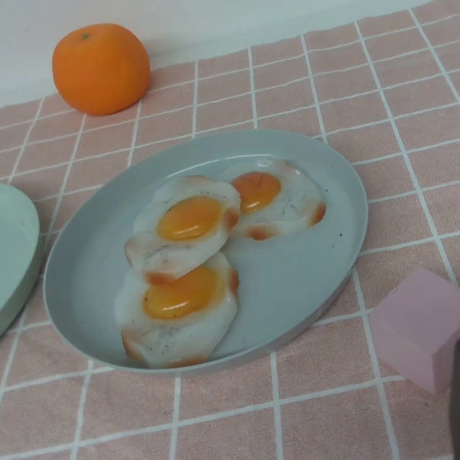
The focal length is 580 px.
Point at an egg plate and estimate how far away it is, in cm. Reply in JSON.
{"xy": [294, 268], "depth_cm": 31.0}
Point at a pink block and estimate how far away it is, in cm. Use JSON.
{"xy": [425, 326], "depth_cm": 22.2}
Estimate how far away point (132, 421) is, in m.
0.27
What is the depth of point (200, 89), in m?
0.47
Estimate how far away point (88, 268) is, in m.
0.34
